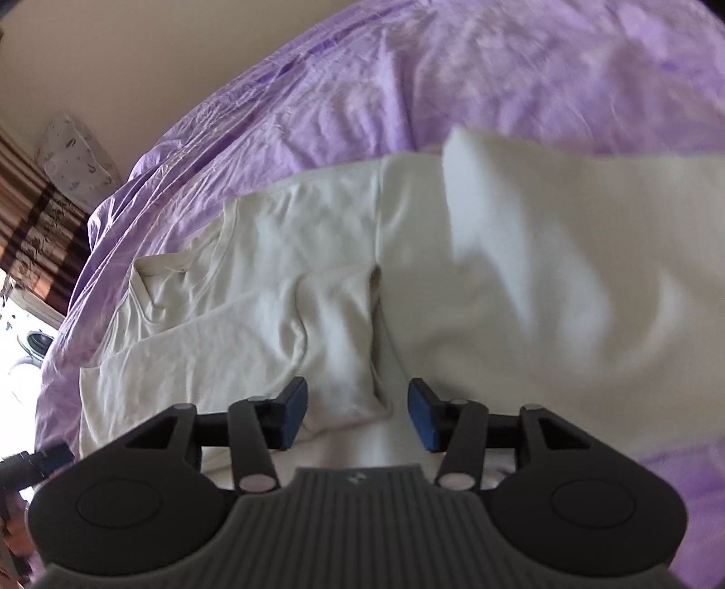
Seen from the camera, which is farther off, the surface at (106,122) or the purple bedsheet at (453,77)?
surface at (106,122)
Say the depth of the white T-shirt at (475,281). [cm] Number only.
18.0
Next, the distance between the white T-shirt at (475,281) and the purple bedsheet at (453,77). [cm] Number only.
21.6
From where this photo was taken, how far away is the surface at (172,162) (cm)? Number only.
54.5
How far apart, point to point, are the surface at (637,228) and the surface at (320,387) (cm)? Number only.
19.6
Camera-to-surface at (263,378) range (cm)? Number only.
22.0
what depth is the surface at (161,116) at
[cm] Number only.
132.9
the depth at the surface at (637,228) (cm)? Number only.
12.7
